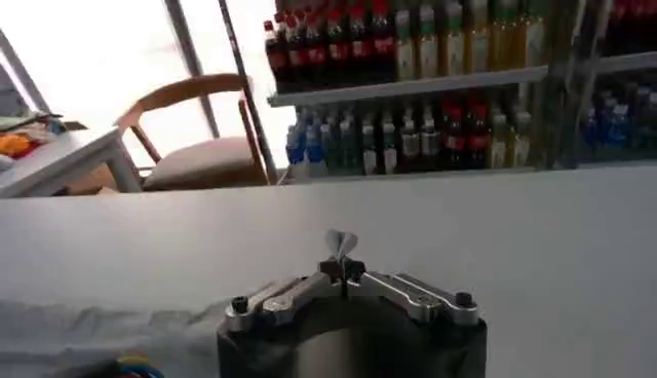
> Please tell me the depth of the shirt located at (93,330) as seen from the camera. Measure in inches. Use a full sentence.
The distance between the camera and the shirt located at (93,330) comes out to 12.7 in.
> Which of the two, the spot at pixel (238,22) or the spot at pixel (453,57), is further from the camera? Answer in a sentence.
Between the spot at pixel (238,22) and the spot at pixel (453,57), the greater distance from the camera belongs to the spot at pixel (238,22).
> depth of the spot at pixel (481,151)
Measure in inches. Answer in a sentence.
The spot at pixel (481,151) appears at a camera distance of 45.1 in.
